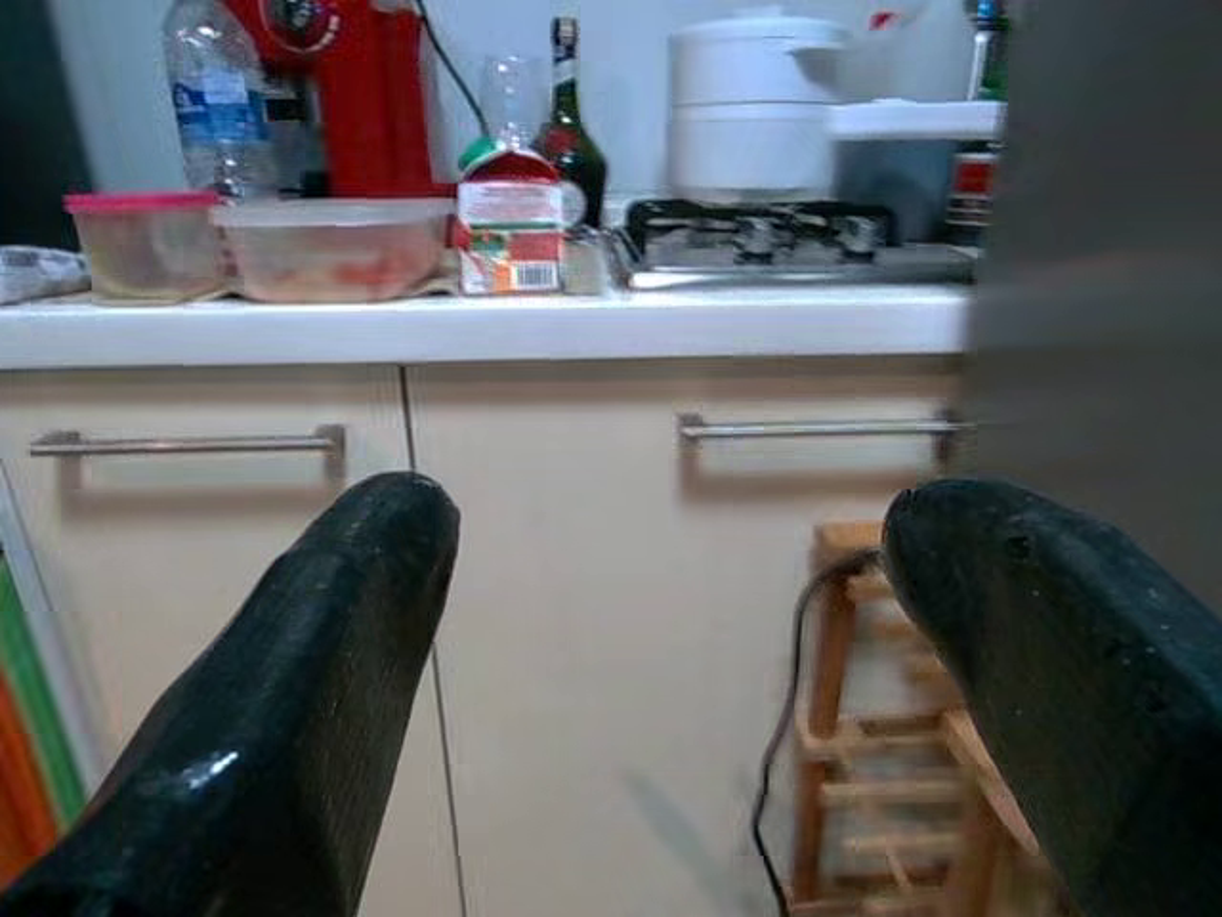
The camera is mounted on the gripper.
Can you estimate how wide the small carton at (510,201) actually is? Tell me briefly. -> Probably around 69 millimetres.
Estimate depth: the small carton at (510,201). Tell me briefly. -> Roughly 508 millimetres from the viewpoint.
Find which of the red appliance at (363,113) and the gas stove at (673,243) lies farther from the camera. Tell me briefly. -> The red appliance, it's more distant.
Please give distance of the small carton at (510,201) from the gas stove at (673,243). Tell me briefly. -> Around 173 millimetres.
